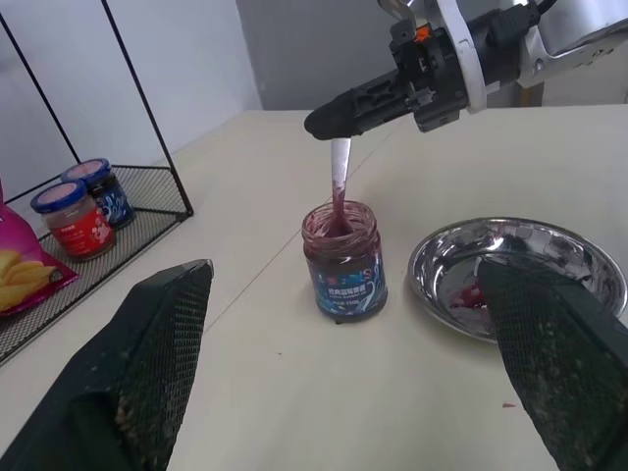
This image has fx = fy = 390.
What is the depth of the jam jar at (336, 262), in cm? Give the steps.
True span ≈ 5.1 cm
Opposite edges: (309, 266), (380, 257)
Span in pixels = √((380 − 309)² + (266 − 257)²) = 72 px
Depth = focal length × true span ÷ span in pixels = 390 × 5.1 ÷ 72 = 27.6 cm
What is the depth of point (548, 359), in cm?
7.3
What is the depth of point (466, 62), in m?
0.21
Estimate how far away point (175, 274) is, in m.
0.08
